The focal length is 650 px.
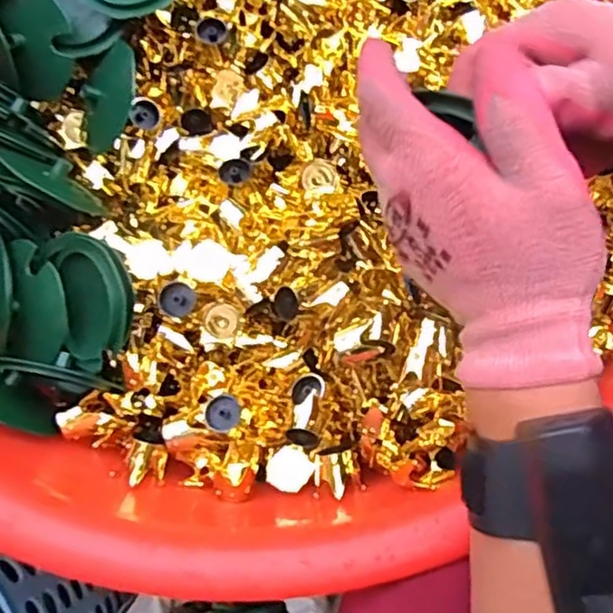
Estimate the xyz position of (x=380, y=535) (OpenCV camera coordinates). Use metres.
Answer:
(0.037, 0.110, 0.314)

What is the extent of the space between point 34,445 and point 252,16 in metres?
0.296

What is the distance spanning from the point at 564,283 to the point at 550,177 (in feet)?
0.135

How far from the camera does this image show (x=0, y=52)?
0.464 metres

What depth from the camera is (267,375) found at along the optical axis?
40.2 centimetres

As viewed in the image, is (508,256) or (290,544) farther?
(290,544)

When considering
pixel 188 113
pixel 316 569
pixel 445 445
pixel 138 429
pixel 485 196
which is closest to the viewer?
pixel 485 196

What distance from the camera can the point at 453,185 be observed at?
9.28 inches

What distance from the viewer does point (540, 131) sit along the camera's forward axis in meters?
0.217

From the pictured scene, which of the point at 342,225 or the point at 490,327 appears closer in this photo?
the point at 490,327

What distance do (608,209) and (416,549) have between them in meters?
0.211

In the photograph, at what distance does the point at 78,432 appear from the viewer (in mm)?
399

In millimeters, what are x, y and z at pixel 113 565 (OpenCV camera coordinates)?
(-87, 121, 328)

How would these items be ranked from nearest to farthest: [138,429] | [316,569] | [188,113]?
1. [316,569]
2. [138,429]
3. [188,113]

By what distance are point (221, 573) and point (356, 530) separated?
66 mm

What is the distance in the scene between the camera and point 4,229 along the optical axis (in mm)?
410

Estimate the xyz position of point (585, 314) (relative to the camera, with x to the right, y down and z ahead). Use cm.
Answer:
(10.7, 0.3, 23.5)

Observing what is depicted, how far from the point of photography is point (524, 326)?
0.777 feet

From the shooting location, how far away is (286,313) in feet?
1.235

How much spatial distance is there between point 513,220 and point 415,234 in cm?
4.9

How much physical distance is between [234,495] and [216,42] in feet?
0.940

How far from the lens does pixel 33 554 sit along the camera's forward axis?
0.330 m

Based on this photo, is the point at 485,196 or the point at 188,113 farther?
the point at 188,113
